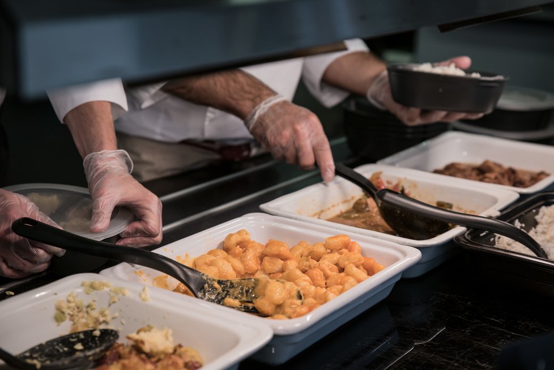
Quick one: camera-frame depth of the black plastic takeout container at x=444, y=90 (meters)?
1.44

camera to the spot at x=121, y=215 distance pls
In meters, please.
1.21

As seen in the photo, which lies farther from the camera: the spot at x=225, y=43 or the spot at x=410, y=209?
spot at x=410, y=209

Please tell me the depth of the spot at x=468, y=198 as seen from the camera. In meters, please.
1.44

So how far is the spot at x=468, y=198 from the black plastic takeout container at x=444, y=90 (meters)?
0.17

